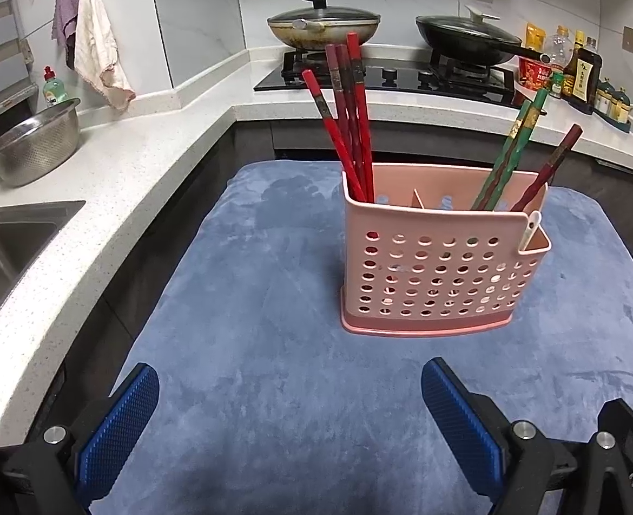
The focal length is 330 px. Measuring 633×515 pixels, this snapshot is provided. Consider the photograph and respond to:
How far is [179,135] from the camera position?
55.8 centimetres

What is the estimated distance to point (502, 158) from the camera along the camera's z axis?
24.2cm

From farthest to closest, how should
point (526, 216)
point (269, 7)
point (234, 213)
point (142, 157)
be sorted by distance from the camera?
point (269, 7)
point (142, 157)
point (234, 213)
point (526, 216)

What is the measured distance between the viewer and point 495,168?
24.7cm

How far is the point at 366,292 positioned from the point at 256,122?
0.571 meters

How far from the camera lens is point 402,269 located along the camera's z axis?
253 millimetres

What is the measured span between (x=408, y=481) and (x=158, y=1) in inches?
35.74

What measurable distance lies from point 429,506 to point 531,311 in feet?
0.780

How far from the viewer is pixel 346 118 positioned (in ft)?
0.781

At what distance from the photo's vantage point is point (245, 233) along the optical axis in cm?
42.9

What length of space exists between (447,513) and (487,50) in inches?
37.56

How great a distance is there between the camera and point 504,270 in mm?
251

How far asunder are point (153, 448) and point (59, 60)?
3.125ft

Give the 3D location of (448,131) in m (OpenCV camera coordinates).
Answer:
(0.297, -0.278, 0.665)

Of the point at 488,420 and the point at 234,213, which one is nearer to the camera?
the point at 488,420

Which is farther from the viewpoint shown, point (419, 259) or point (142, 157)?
point (142, 157)

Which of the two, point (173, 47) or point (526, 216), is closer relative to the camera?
point (526, 216)

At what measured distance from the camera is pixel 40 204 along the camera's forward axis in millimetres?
428

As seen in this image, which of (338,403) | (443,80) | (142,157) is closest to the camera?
(338,403)

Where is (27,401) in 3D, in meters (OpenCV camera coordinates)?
(-0.271, 0.136, 0.203)

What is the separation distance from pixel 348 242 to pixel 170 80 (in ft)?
2.194

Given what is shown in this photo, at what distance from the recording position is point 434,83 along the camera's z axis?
76.0cm

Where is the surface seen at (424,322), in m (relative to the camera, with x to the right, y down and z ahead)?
(0.103, 0.060, 0.299)
